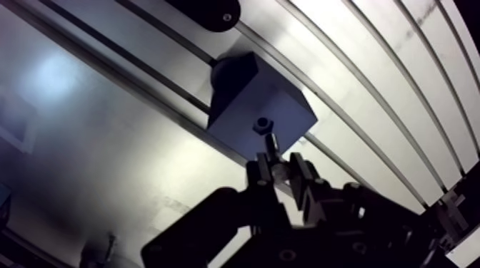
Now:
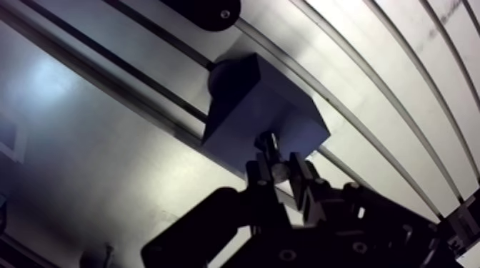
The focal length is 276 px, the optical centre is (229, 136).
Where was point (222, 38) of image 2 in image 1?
[224, 38]
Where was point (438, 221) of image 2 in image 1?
[423, 210]
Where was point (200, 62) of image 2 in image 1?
[203, 59]
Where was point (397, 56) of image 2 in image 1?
[377, 54]
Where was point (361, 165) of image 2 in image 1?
[346, 152]
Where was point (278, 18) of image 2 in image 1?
[272, 21]
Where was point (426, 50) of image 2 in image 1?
[404, 48]
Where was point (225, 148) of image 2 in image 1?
[227, 132]
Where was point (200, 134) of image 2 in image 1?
[203, 124]
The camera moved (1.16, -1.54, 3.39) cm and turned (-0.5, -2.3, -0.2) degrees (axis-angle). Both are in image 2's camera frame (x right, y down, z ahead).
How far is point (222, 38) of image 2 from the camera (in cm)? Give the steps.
Match in image 1: (224, 38)
Lens distortion: too large to triangulate
Estimated depth ≈ 23.6 cm
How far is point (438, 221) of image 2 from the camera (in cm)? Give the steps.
Match in image 1: (423, 210)
Lens distortion: too large to triangulate
Estimated depth ≈ 37.7 cm
